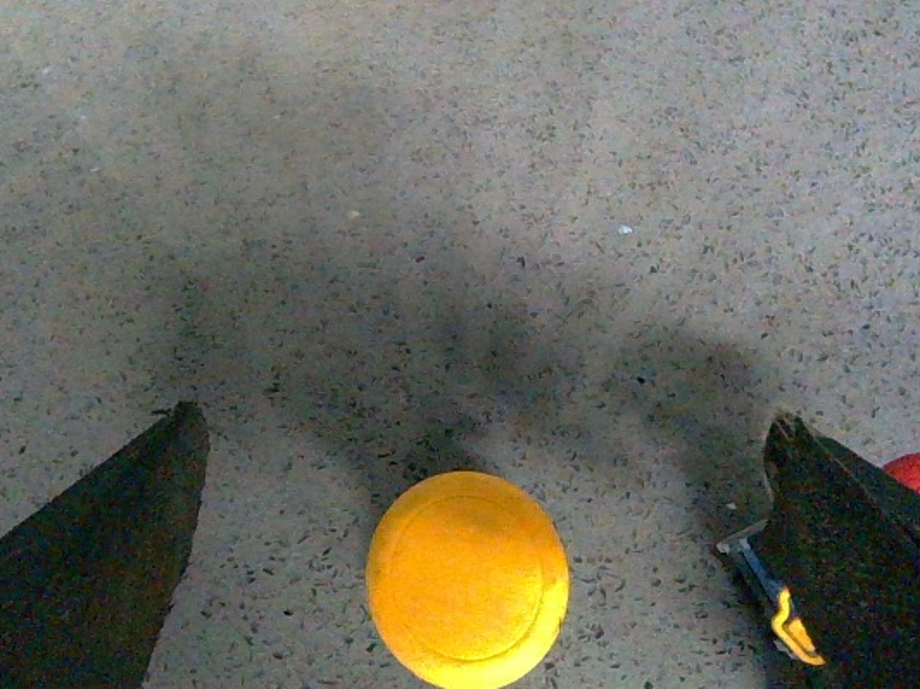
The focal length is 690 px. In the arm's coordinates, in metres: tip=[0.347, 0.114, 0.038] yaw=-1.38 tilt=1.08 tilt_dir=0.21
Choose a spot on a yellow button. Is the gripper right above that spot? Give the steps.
Yellow button: at (468, 577)
Spot straight below the gripper: (466, 496)
Gap right in the image ≈ 0.000 m
Gap up in the image ≈ -0.014 m
Image right, in the arm's axes = (cos(yaw), sin(yaw)) = (cos(-1.38), sin(-1.38)) = (0.190, -0.982)
Image up, in the arm's axes = (-sin(yaw), cos(yaw)) = (0.982, 0.190)
Move = gap right × image right + gap up × image up = 0.000 × (0.190, -0.982) + (-0.014) × (0.982, 0.190) = (-0.014, -0.003) m
Target = tip + move = (0.347, 0.114) + (-0.014, -0.003) = (0.333, 0.111) m
Length of the move = √((-0.014)² + (-0.003)²) = 0.014 m
Lined up (within 0.02 m)? 0.014 < 0.02, so yes
